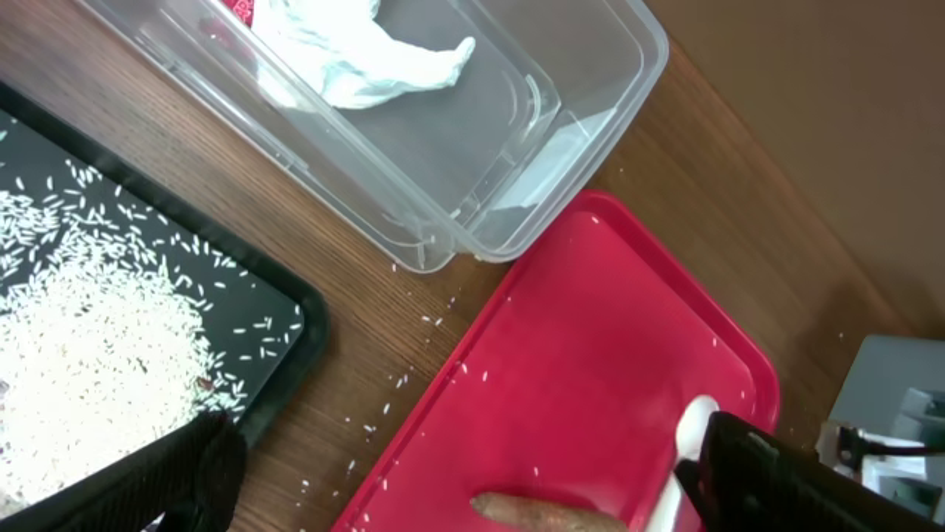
Q1. Hit the spoon at pixel (694, 421) sideways toward the farthest side edge of the frame. Which way is that, left or right?
A1. left

Q2. Of the two sideways gaps around the spoon at pixel (694, 421), is the gap to the left border the larger one?
A2. yes

